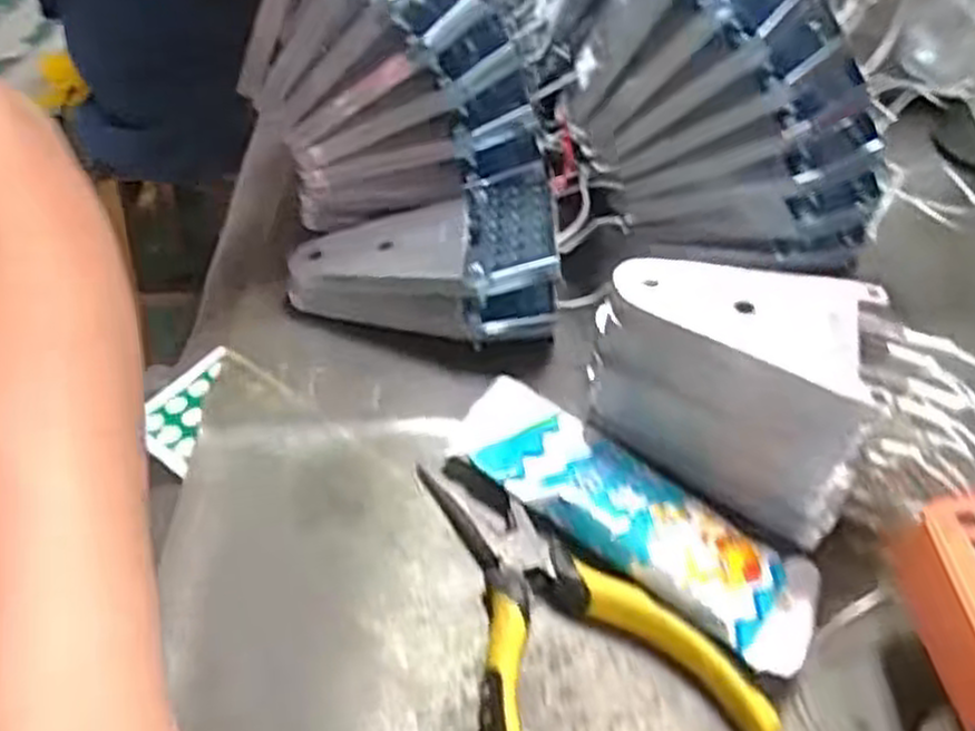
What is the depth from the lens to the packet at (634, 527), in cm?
34.9
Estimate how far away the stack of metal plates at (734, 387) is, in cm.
35.5
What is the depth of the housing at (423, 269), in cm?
43.9
